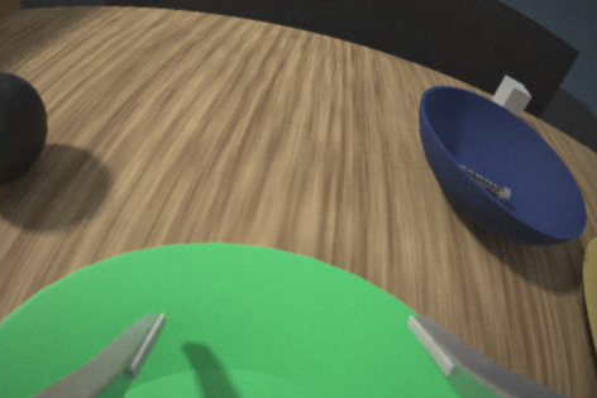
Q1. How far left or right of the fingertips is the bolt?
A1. right 157 mm

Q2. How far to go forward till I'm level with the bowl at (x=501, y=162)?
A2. about 136 mm

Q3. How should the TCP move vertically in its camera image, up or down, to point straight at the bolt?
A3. up

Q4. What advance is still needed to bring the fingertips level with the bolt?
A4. about 96 mm

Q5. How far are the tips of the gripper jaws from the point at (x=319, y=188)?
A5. about 101 mm

